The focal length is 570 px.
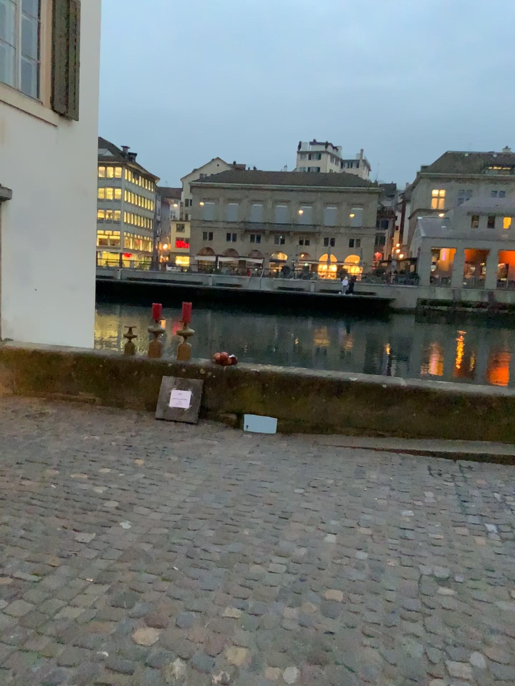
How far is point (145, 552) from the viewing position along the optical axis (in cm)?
287

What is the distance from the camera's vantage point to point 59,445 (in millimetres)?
4609

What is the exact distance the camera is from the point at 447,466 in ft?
16.0

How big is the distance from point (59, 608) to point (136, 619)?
1.12ft

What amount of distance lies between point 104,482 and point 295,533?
4.61ft

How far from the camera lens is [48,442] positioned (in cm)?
467

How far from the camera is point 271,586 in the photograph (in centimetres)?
258

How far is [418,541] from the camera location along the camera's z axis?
3.16 meters

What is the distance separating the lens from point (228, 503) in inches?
141

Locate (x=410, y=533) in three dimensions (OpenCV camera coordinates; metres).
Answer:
(0.89, 1.14, 3.27)

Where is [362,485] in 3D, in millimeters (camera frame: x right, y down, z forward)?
(765, 1083, 4109)

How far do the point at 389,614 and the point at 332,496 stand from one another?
144 centimetres

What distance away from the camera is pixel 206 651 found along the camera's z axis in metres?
2.08

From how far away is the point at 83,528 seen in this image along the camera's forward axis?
312cm

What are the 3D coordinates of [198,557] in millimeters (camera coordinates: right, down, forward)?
(-289, 1106, 2828)
